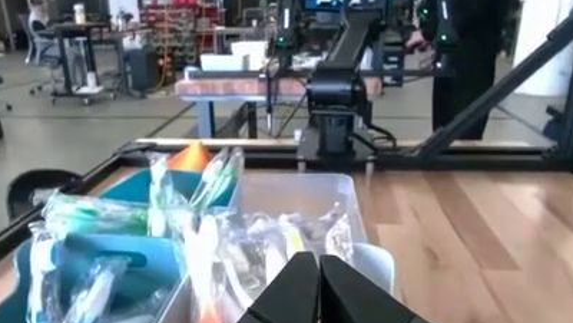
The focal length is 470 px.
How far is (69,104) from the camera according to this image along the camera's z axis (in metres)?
4.27

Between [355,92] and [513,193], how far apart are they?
0.27 meters

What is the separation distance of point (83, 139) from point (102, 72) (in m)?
1.05

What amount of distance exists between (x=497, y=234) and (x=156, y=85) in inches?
161.75

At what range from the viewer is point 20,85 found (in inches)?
174.09

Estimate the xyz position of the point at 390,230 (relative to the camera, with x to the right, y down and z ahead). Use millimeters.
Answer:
(104, 69, 464)

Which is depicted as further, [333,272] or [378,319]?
[333,272]

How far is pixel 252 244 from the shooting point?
0.29m

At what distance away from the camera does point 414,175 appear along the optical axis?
603 mm

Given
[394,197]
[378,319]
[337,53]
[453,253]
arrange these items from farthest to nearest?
[337,53]
[394,197]
[453,253]
[378,319]

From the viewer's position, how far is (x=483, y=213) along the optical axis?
49.9 centimetres

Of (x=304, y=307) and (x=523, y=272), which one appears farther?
(x=523, y=272)

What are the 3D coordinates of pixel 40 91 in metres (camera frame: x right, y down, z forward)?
(-2.364, -0.671, 4.445)

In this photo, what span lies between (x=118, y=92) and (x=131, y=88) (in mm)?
253

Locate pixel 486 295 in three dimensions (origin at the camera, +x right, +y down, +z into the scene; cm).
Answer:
(15.8, 10.6, 36.2)

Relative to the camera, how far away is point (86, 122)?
3.99m

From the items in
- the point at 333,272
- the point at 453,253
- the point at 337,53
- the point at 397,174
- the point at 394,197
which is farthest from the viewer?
the point at 337,53

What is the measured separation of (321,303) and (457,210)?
450mm

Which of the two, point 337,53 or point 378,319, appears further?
point 337,53

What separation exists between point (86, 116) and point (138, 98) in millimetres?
484

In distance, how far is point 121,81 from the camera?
425.3 cm

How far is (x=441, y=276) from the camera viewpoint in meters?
0.39

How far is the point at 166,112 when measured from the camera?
391.4 centimetres
